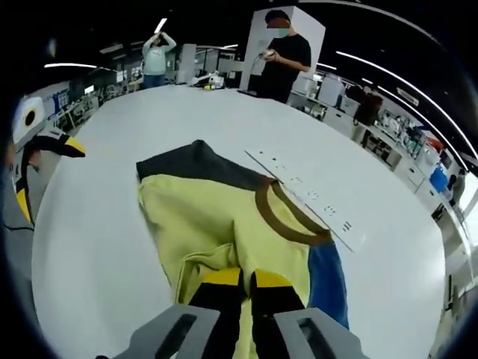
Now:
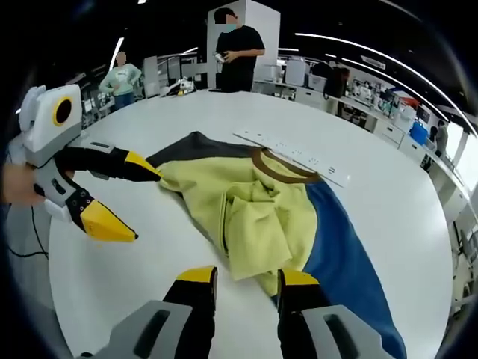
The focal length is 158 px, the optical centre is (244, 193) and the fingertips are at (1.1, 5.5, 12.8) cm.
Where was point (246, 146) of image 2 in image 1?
[254, 174]
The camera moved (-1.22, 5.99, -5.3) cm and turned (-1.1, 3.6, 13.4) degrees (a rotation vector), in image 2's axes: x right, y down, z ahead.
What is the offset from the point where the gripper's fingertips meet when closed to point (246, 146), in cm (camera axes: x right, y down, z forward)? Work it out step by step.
In image 1: (254, 174)
Lens distortion: small
Corrected for the turn = (254, 174) rotated by (1.1, -3.6, -13.4) degrees = (239, 170)
Disparity in y = 170 - 146 = 24 px
Pixels from centre = 170 - 193 = -23 px
Depth = (focal length · move down - pixels from centre · move ahead) / disparity = (158 · 5.99 - (-23) · (-5.3)) / 24 = (946.42 - 121.9) / 24 = 824.52 / 24 = 34.4 cm
Right of the camera ≈ 0.4 cm
Down from the camera ≈ -10.4 cm
From the fingertips = (right, down, depth) - fingertips = (0.4, -10.4, 34.4) - (1.1, 5.5, 12.8) = (-0.7, -15.9, 21.6) cm
Would closing now pinch that exact spot? no
